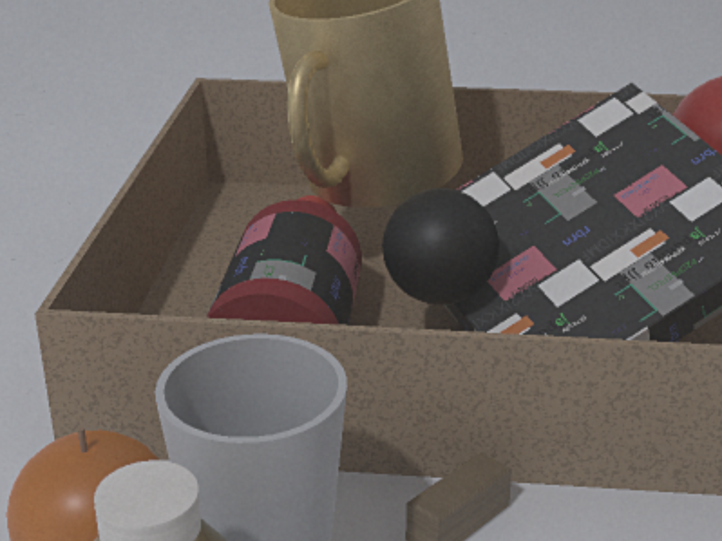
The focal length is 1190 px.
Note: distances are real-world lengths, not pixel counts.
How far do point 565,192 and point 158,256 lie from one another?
23.9 centimetres

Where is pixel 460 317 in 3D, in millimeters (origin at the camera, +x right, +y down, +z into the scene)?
(50, 23, 597)

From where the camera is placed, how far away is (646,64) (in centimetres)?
102.2

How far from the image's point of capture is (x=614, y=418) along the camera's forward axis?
510mm

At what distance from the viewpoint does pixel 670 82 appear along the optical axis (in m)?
0.983

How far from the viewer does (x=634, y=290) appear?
1.854 feet

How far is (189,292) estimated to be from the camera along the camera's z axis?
0.677 m

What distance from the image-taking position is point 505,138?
0.769 meters

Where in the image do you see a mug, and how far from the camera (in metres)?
(368, 80), 0.613 metres

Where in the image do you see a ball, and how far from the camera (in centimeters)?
(440, 246), 55.0 centimeters

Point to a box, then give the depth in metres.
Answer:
(625,230), 0.589 metres

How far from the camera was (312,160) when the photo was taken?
0.608 metres

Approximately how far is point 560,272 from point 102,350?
222mm

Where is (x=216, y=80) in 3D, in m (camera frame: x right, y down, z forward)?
(-0.094, -0.123, 0.773)

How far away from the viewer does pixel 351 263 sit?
61.1 cm
